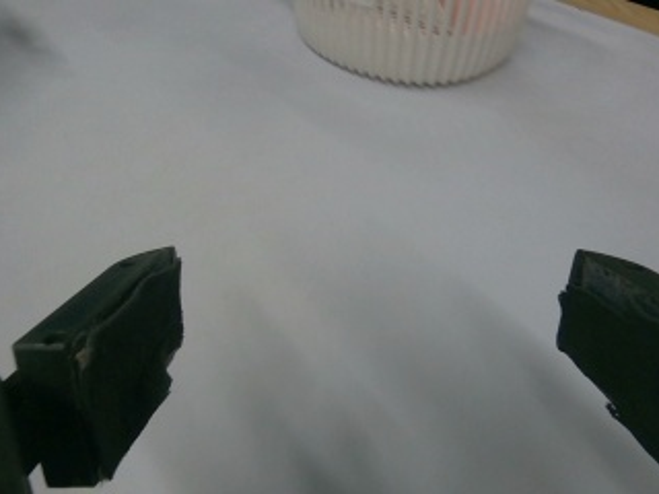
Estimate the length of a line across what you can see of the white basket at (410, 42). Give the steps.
Actual span ≈ 12.7 cm
Edge pixels: (305, 42), (513, 42)
Span in the image = 513 - 305 = 208 px
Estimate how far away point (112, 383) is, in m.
0.066
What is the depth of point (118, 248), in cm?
18.9
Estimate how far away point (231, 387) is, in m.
0.149
